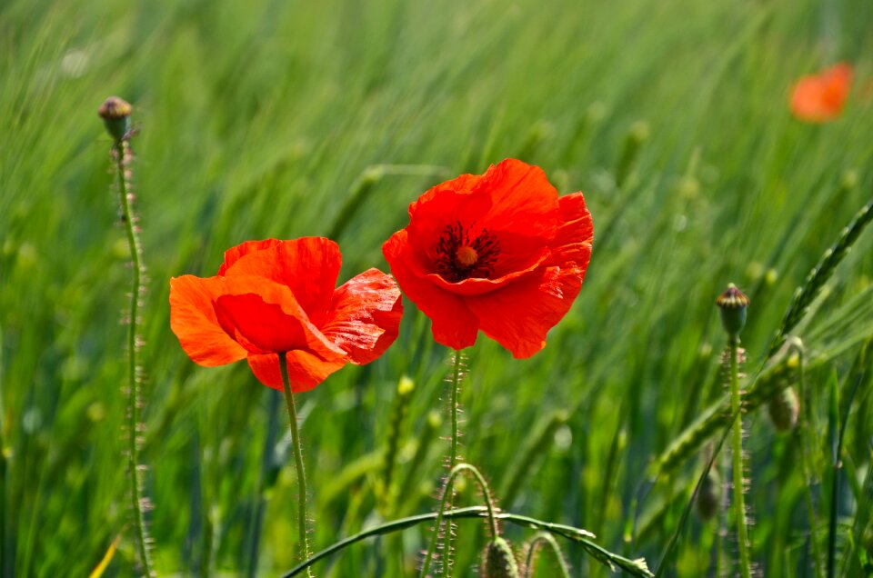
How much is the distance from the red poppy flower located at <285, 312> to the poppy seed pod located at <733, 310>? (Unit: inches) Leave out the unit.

5

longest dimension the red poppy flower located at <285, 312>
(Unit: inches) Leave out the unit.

3

